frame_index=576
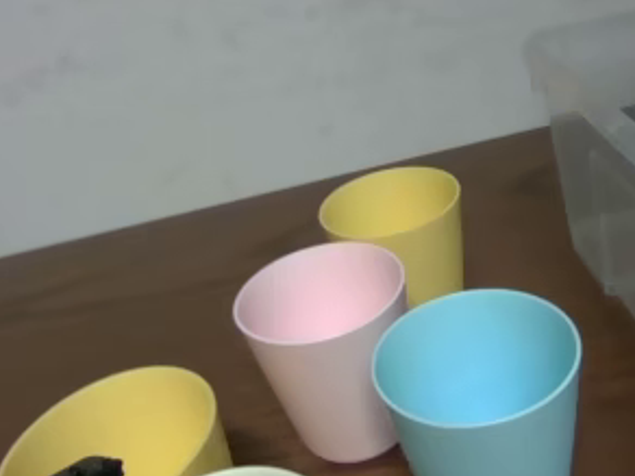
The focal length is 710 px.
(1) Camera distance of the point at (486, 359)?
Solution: 28.8 centimeters
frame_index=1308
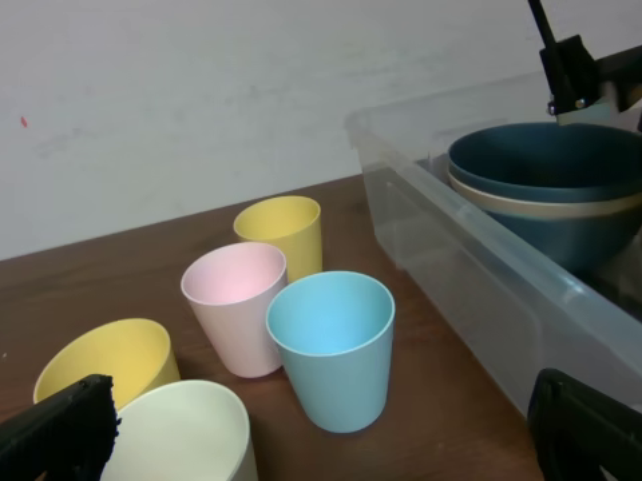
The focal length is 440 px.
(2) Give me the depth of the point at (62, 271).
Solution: 50.7 centimeters
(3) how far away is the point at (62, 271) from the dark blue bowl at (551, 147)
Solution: 54.8 centimeters
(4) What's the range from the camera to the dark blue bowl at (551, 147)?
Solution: 41.0 centimeters
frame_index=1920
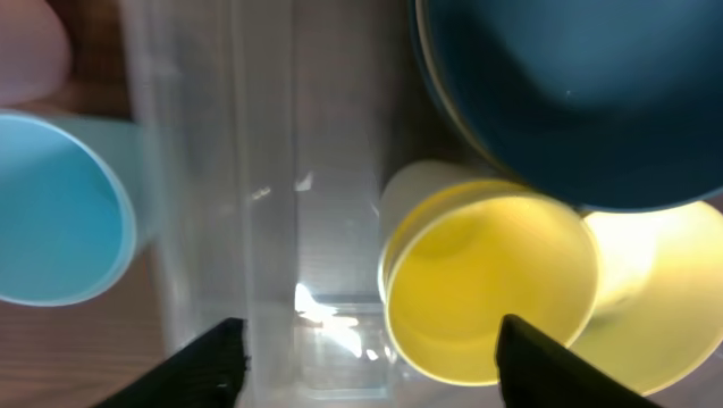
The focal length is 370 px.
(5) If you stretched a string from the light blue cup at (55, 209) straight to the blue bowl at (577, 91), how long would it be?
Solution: 27.4 centimeters
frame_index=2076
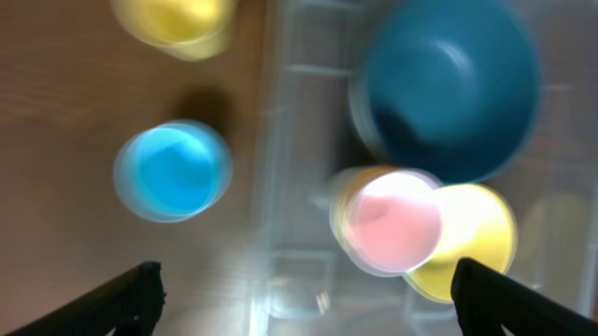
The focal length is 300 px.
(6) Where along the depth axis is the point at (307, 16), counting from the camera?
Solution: 32.8 centimeters
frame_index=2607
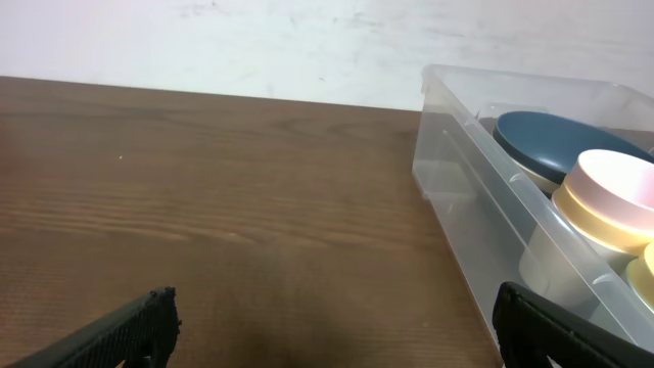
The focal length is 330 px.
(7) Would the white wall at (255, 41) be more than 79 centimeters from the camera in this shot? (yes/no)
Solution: no
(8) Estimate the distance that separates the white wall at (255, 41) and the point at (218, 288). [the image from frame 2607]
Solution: 39.9 centimeters
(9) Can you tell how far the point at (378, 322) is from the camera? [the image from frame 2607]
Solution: 26.9 centimeters
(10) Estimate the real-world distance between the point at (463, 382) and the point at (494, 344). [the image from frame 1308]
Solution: 4.6 centimeters
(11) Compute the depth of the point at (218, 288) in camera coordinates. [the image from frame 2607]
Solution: 27.7 centimeters
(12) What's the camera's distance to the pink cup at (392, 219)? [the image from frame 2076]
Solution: 22.5 centimeters
